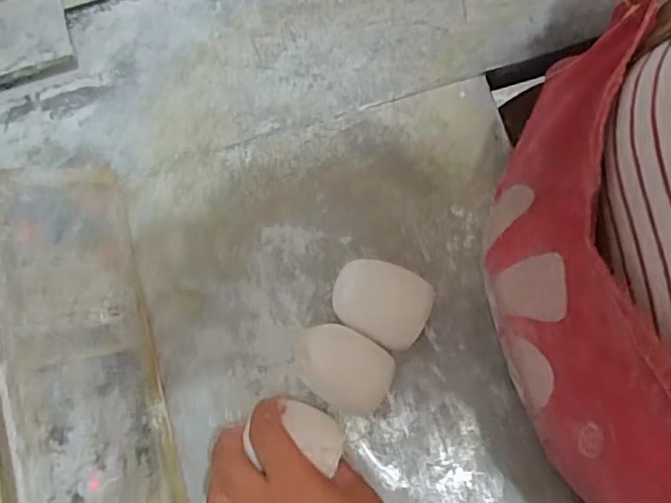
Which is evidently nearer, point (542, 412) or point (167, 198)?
point (542, 412)

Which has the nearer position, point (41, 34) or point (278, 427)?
point (278, 427)

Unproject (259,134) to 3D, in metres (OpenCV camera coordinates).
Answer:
(-0.060, -0.092, 0.459)

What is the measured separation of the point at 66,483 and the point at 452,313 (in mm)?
278

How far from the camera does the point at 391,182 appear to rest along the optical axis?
45.1 cm

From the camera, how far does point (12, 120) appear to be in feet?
1.534

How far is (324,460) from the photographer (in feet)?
1.200

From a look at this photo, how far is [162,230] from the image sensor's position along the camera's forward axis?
44.0cm

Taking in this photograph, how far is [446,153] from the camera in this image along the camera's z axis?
1.496 ft

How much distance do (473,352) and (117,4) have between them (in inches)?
15.93

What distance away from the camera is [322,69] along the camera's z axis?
47.0 centimetres

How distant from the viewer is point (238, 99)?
0.466 m

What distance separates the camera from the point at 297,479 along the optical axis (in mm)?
336

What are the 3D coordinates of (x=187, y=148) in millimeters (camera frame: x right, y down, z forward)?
(-116, -81, 457)

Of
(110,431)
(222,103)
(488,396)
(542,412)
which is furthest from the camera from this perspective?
(222,103)

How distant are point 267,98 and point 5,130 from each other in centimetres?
21.4

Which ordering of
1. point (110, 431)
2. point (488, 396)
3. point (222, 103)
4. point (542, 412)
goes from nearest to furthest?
point (542, 412)
point (110, 431)
point (488, 396)
point (222, 103)

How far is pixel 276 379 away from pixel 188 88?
0.799 feet

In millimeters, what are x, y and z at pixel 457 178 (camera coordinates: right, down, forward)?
(93, -56, 450)

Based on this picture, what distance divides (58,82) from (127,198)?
4.75 inches

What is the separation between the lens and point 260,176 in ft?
1.487

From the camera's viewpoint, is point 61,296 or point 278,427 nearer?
point 278,427

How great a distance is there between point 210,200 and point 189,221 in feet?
0.076
